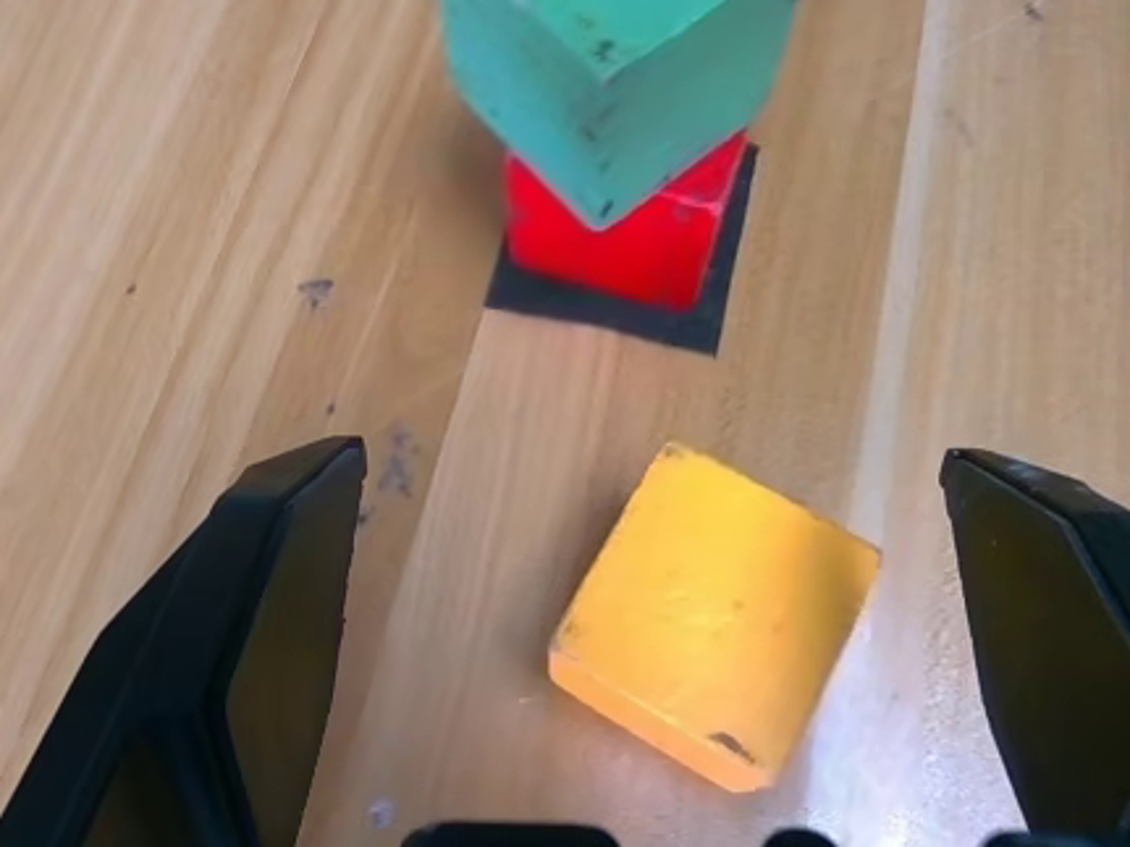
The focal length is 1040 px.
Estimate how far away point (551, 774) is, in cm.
18.5
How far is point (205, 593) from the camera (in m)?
0.09
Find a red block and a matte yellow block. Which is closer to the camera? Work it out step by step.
Red block: at (654, 253), depth ≈ 20.2 cm
Matte yellow block: at (711, 614), depth ≈ 15.6 cm
Comparison: 15.6 < 20.2
Closer: matte yellow block
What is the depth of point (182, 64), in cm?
24.1
